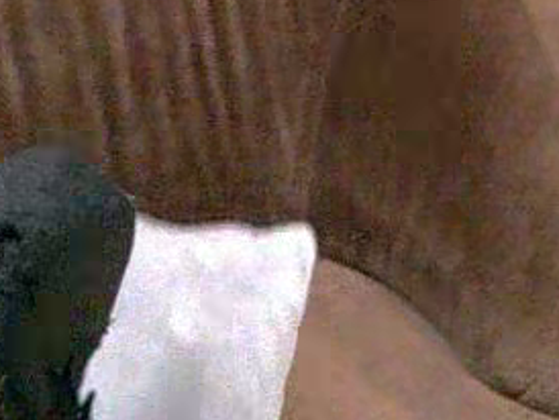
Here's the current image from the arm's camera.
the depth at pixel (337, 51)? Reply in plain English.
=> Depth: 680mm.
What's the camera-distance offset of pixel (488, 229) beyond pixel (68, 353)? Reply in plain English.
=> 502mm farther.
Please determine how far apart pixel (343, 296) and pixel (370, 376) are. Reply in plain English.
=> It's about 96mm.
Is pixel (66, 182) less than 200mm away from where the picture was taken? Answer yes or no.
=> Yes
What's the z-distance of pixel (370, 376) from the camera? Reply in plain English.
=> Roughly 646mm.
i need the depth for pixel (445, 312)
Reply in plain English.
=> 661mm or so.
Work out how far pixel (343, 296) is from the camera's viewpoint. Reply in plain English.
=> I'd estimate 725mm.
In three-dimensional space, how far apart are pixel (445, 312) and pixel (68, 353)? Reply in plain English.
=> It comes to 600mm.
